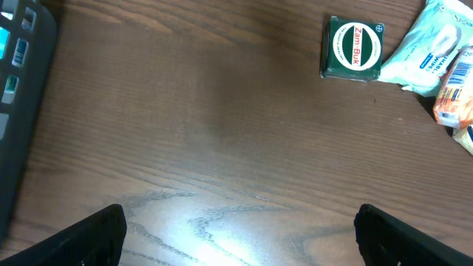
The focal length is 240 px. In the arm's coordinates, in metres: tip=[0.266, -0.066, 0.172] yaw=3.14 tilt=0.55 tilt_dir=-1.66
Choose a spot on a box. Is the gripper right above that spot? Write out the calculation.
Box: pixel (352, 44)
Going straight down, the gripper lands at: (227, 176)
Gap right in the image: about 0.134 m
Gap up in the image: about 0.147 m
Image right, in the arm's axes = (cos(yaw), sin(yaw)) = (cos(3.14), sin(3.14)) = (-1.000, 0.002)
Image up, in the arm's axes = (-sin(yaw), cos(yaw)) = (-0.002, -1.000)
Move = gap right * image right + gap up * image up = 0.134 * (-1.000, 0.002) + 0.147 * (-0.002, -1.000) = (-0.134, -0.147) m
Goal = tip + move = (0.266, -0.066) + (-0.134, -0.147) = (0.132, -0.213) m
Length of the move = sqrt((-0.134)^2 + (-0.147)^2) = 0.199 m
Lined up (within 0.02 m)? 0.199 >= 0.02, so no
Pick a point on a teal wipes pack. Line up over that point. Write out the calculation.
Teal wipes pack: pixel (439, 35)
Going straight down, the gripper lands at: (227, 176)
Gap right in the image: about 0.230 m
Gap up in the image: about 0.158 m
Image right, in the arm's axes = (cos(yaw), sin(yaw)) = (cos(3.14), sin(3.14)) = (-1.000, 0.002)
Image up, in the arm's axes = (-sin(yaw), cos(yaw)) = (-0.002, -1.000)
Move = gap right * image right + gap up * image up = 0.230 * (-1.000, 0.002) + 0.158 * (-0.002, -1.000) = (-0.230, -0.158) m
Goal = tip + move = (0.266, -0.066) + (-0.230, -0.158) = (0.036, -0.224) m
Length of the move = sqrt((-0.230)^2 + (-0.158)^2) = 0.279 m
Already lined up (within 0.02 m)? 0.279 >= 0.02, so no
